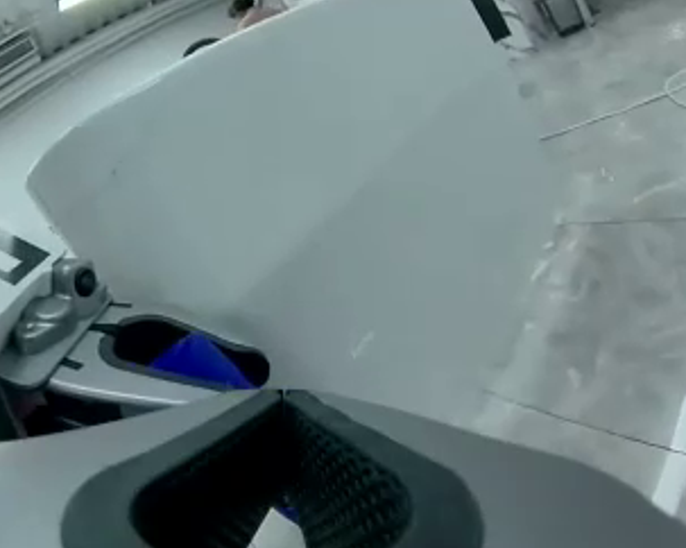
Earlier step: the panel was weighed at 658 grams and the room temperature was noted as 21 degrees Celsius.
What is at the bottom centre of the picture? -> It is part of the gripper, grey with a dark, textured opening.
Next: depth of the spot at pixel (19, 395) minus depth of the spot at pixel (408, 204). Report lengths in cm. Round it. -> -32 cm.
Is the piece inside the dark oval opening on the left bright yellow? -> No, it's blue.
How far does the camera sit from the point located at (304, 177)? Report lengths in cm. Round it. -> 34 cm.
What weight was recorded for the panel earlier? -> The panel was recorded at 658 grams.
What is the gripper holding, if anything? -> Nothing that can be clearly seen.
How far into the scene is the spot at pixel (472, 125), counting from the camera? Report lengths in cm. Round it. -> 51 cm.
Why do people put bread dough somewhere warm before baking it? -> Warmth helps the yeast work so the dough rises.
